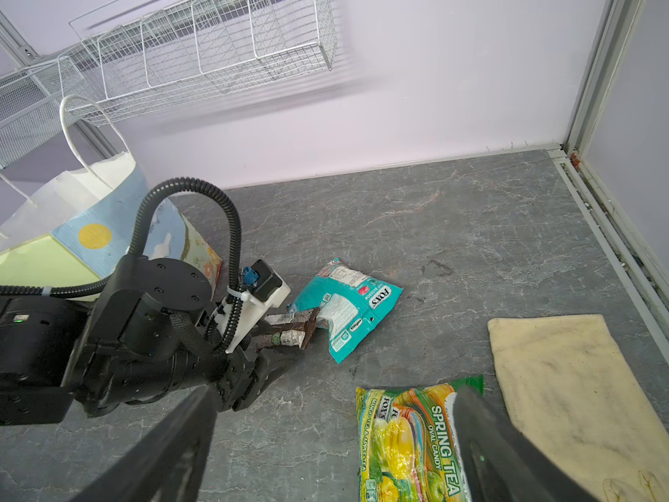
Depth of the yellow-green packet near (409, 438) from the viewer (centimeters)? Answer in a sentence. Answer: The depth of the yellow-green packet near (409, 438) is 30.5 centimeters.
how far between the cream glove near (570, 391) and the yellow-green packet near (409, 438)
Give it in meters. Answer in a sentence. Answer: The segment joining the cream glove near (570, 391) and the yellow-green packet near (409, 438) has a length of 0.186 meters.
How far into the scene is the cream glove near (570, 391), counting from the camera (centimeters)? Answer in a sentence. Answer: The z-distance from the camera to the cream glove near (570, 391) is 31.7 centimeters.
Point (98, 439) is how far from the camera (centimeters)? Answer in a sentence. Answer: From the lens, point (98, 439) is about 43.4 centimeters away.
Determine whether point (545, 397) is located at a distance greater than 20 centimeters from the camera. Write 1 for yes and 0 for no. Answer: 1
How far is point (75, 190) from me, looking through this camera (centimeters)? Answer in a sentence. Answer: The depth of point (75, 190) is 45.5 centimeters.
